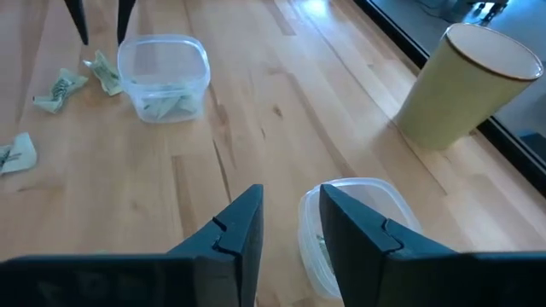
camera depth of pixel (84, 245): 8.3in
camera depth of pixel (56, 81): 11.7in
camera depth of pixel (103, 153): 10.2in
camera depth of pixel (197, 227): 9.2in
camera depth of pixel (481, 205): 11.9in
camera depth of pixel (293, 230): 9.7in
